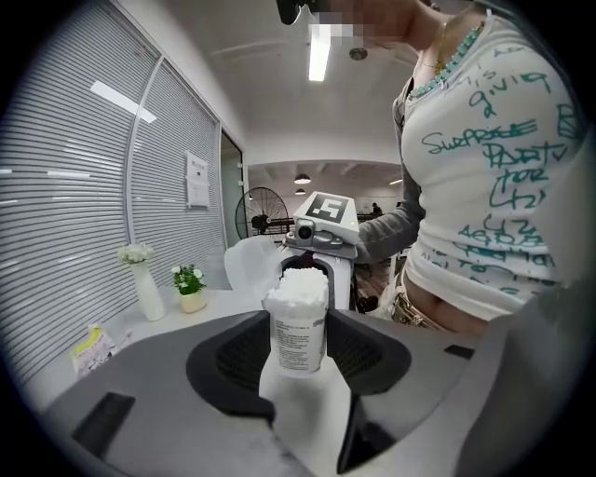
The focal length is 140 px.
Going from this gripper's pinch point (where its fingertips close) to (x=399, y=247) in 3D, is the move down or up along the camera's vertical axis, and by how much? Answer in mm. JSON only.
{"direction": "up", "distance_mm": 35}

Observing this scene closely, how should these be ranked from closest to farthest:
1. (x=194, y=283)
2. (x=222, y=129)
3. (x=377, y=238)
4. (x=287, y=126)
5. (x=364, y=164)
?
(x=377, y=238) < (x=194, y=283) < (x=222, y=129) < (x=287, y=126) < (x=364, y=164)

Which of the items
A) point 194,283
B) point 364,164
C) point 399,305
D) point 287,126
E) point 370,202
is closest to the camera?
point 399,305

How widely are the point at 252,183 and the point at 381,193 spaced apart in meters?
3.590

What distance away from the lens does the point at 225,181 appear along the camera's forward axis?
6.593 ft

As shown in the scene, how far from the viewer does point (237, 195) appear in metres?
2.398

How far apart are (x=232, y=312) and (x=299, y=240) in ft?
1.549

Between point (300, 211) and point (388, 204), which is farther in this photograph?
point (388, 204)

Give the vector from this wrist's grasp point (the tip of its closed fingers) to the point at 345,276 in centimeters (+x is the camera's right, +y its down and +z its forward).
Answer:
(4.6, -1.0, 4.7)

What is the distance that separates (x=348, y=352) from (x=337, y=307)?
0.183 feet

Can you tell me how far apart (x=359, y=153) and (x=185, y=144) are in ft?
9.631

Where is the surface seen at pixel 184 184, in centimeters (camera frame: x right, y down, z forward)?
(-97.2, -46.6, 95.0)

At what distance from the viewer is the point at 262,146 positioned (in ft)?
7.986

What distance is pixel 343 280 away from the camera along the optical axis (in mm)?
151

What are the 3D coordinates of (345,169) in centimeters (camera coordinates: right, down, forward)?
(116.5, -178.9, 323.0)

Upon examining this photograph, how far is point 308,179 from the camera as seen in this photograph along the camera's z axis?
3.543 m

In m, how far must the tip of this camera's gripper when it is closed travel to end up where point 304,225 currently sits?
0.104

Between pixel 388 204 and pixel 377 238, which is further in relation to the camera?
pixel 388 204

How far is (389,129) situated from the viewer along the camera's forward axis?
2.349m

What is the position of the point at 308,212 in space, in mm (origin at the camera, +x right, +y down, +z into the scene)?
(14, -39, 202)

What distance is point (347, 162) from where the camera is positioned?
264.8 cm

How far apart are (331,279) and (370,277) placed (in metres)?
2.457

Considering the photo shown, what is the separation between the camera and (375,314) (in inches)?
8.60

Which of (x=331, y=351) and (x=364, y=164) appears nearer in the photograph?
(x=331, y=351)

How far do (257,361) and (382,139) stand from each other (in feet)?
12.325

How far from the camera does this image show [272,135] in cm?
239.4

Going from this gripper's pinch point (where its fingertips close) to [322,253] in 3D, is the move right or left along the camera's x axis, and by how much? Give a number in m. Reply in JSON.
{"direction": "right", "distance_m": 0.024}
